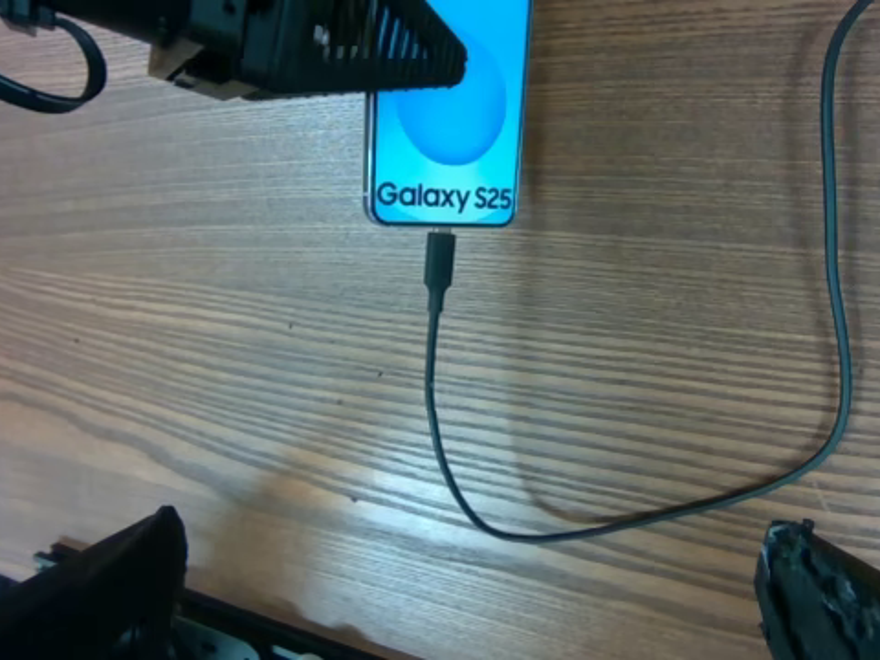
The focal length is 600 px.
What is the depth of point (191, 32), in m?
0.15
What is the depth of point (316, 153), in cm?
31.8
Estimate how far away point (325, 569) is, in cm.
37.9
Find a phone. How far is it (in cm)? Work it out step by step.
Position in the image: (444, 136)
Endpoints: (369, 109), (523, 114)
Size in pixels = √((523 − 369)² + (114 − 109)²) = 154 px
Real size ≈ 6.4 cm
Depth = focal length × real size ÷ size in pixels = 600 × 6.4 ÷ 154 = 24.9 cm
